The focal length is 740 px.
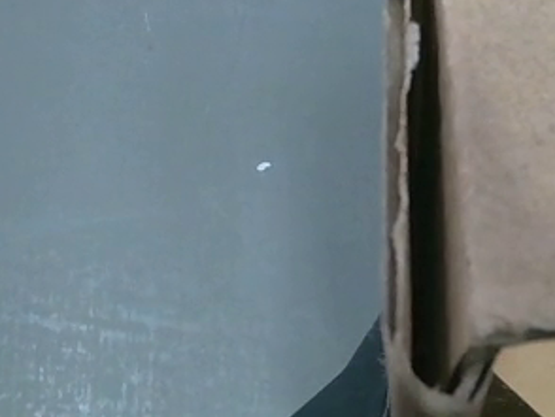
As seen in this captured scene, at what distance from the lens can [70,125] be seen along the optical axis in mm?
244

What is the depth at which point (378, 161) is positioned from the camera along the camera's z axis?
22.7cm

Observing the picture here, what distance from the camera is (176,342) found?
23.1cm

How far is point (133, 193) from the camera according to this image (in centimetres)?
23.8

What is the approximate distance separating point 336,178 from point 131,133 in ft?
0.21

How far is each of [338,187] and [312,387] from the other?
0.201ft

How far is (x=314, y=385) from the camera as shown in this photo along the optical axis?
223mm

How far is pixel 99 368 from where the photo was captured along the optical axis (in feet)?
0.77

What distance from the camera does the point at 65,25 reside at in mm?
248

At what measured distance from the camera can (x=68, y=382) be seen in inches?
9.23

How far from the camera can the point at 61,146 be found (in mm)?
244

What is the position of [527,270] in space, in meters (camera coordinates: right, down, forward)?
(0.018, 0.004, 0.050)

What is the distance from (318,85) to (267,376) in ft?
0.30

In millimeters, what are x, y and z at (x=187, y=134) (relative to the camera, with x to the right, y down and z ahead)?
(-27, -23, 238)

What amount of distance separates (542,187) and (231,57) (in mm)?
194

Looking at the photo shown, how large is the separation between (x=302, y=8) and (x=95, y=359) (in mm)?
125

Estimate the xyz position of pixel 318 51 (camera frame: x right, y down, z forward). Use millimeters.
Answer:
(13, -49, 235)
